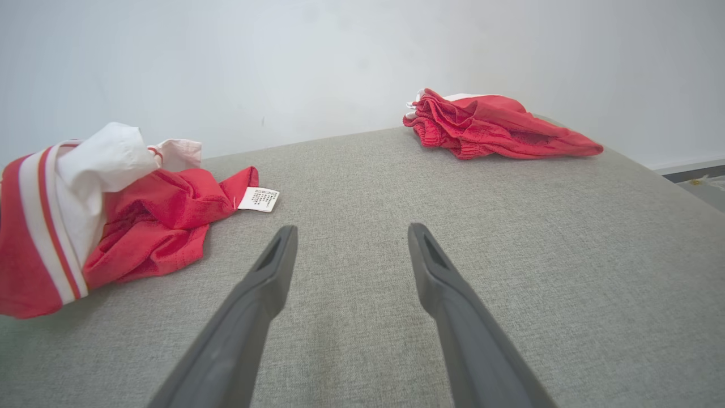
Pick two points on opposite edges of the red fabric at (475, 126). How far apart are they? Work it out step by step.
Physical span ≈ 21.0 cm
Opposite edges: (403, 120), (586, 137)
Span in pixels = sqrt((586 - 403)^2 + (137 - 120)^2) = 184 px
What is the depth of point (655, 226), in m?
0.204
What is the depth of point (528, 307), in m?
0.164
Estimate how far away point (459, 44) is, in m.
0.512
